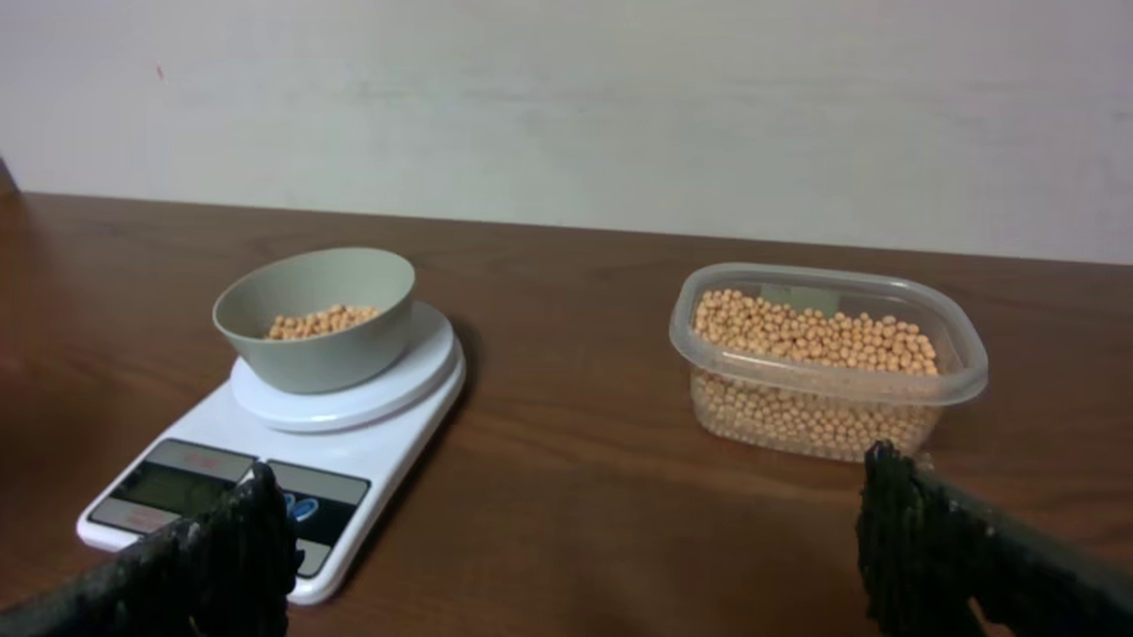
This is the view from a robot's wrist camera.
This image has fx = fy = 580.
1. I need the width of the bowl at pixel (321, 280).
10.0 cm
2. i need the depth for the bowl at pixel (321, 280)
40.5 cm
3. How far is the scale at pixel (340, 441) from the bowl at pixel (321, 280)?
13.1 cm
